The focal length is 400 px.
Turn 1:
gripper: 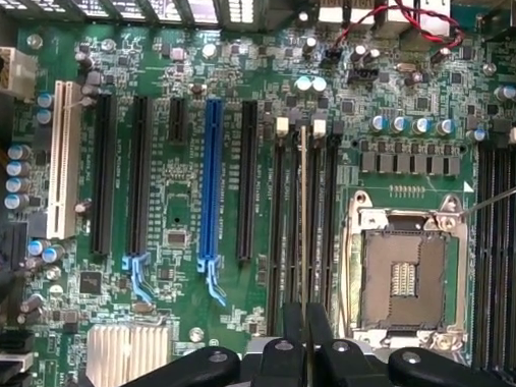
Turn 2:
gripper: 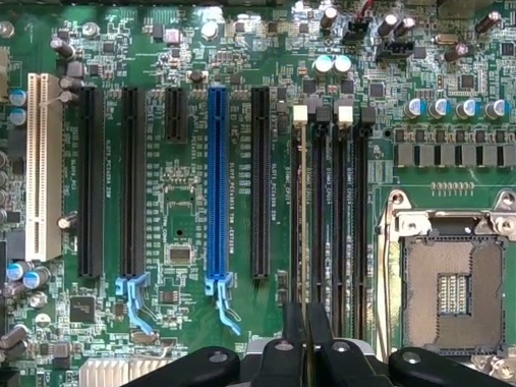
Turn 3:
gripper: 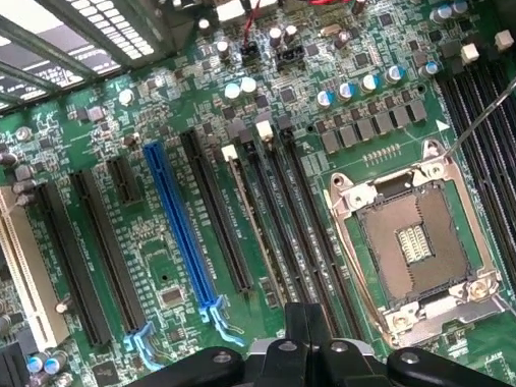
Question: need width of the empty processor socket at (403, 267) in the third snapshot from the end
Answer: I'd estimate 1.9 in.

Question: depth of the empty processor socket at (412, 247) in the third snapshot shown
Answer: Somewhere near 8.8 in.

